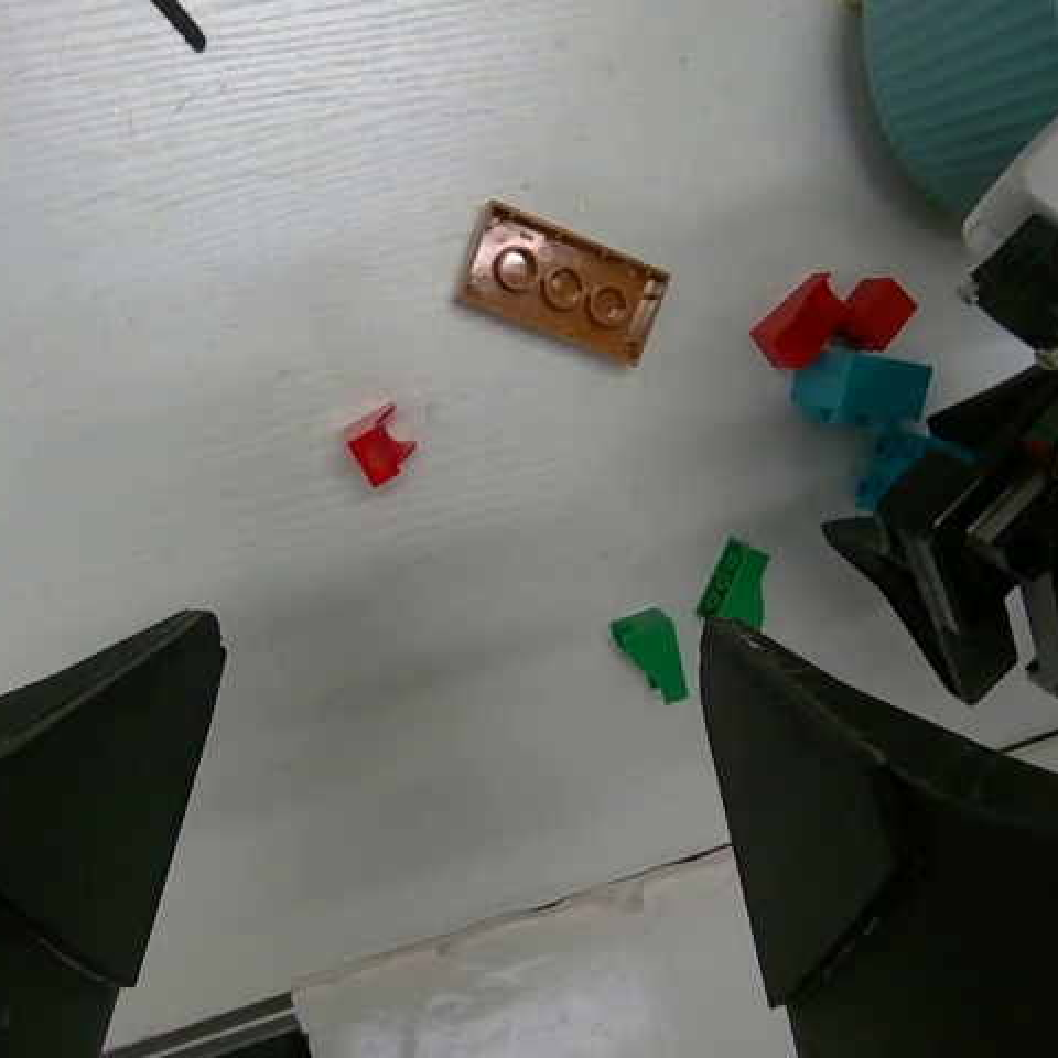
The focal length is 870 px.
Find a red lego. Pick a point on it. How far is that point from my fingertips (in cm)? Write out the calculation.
Where the fingertips would meet: at (454, 635), depth ≈ 14.9 cm
Red lego: at (373, 446), depth ≈ 26.2 cm
Ahead = object depth - fingertip depth = 26.2 - 14.9 = 11.3 cm
Right of the fingertips ≈ -2.9 cm
Down from the fingertips ≈ -4.4 cm
Straight-line distance = √(ahead² + right² + down²) = √(11.3² + (-2.9)² + (-4.4)²) = 12.5 cm
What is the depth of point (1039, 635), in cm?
22.2
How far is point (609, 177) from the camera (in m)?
0.282
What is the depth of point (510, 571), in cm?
30.9
